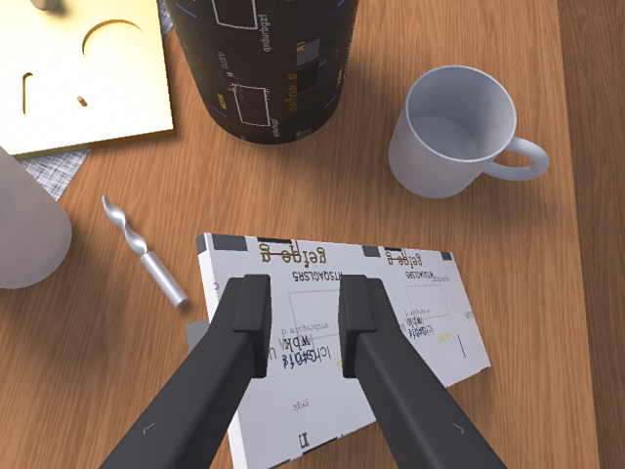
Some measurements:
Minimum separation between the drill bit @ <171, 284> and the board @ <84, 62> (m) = 0.05
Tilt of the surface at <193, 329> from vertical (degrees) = 90
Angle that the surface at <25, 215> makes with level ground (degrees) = 85
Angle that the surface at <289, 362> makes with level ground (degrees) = 45
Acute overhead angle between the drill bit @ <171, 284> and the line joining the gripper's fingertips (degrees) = 50
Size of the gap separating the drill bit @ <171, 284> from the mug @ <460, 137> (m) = 0.19
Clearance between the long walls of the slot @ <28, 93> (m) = 0.01
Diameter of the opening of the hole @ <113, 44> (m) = 0.05
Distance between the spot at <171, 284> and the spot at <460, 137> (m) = 0.26
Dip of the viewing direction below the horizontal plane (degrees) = 72
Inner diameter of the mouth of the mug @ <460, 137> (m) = 0.07
